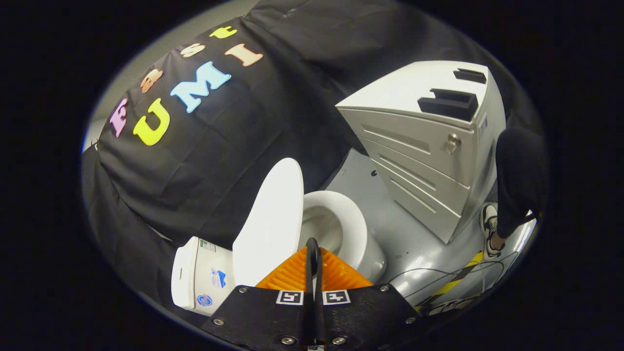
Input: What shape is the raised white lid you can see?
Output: It is a long, rounded oval.
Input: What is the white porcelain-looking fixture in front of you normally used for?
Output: It is a toilet, used for getting rid of human waste.
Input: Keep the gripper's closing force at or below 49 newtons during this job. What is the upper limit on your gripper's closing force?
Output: 49 newtons
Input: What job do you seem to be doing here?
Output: I seem to be doing a task at the toilet, possibly opening or closing its lid.
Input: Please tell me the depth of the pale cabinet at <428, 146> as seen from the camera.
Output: approximately 7.8 in
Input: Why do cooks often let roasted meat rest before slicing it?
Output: Resting helps the meat hold on to its juices when it is cut.
